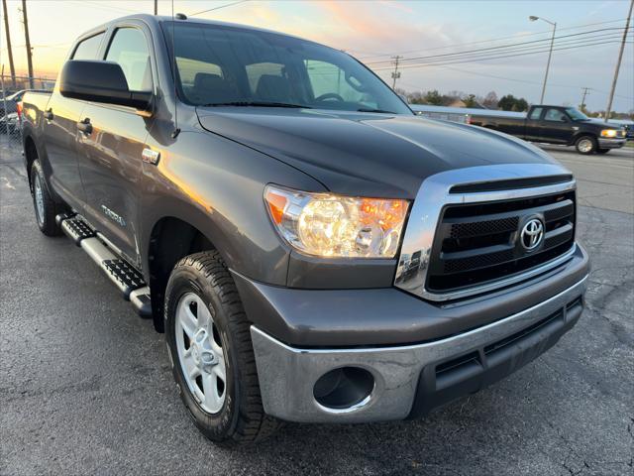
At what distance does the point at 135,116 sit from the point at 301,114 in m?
0.95

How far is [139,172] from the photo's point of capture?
8.14 ft

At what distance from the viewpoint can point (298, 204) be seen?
1.68m

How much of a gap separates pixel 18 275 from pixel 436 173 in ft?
12.2

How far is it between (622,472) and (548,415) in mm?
422

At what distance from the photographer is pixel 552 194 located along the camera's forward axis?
2152mm

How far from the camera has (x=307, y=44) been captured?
3488 millimetres

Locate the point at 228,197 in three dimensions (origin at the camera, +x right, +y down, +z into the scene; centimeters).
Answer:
(-34, -15, 184)

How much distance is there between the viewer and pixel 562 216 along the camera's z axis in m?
2.30

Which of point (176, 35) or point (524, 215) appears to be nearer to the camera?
point (524, 215)

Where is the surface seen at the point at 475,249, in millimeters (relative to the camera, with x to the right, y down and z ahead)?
(602, 43, 1850)

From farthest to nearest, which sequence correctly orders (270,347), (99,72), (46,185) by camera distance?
(46,185)
(99,72)
(270,347)

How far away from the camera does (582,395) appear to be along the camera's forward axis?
8.79 feet

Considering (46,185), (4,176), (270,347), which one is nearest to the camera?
(270,347)

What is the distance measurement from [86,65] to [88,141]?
2.80ft

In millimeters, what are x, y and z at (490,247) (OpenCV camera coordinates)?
(681, 37, 1902)

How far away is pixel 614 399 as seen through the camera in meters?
2.66

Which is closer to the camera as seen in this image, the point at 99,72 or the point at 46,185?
the point at 99,72

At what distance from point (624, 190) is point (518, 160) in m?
9.01

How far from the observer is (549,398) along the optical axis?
263cm

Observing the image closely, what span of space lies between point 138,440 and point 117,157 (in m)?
1.52

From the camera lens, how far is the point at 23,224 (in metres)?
5.56

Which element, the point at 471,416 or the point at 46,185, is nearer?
the point at 471,416
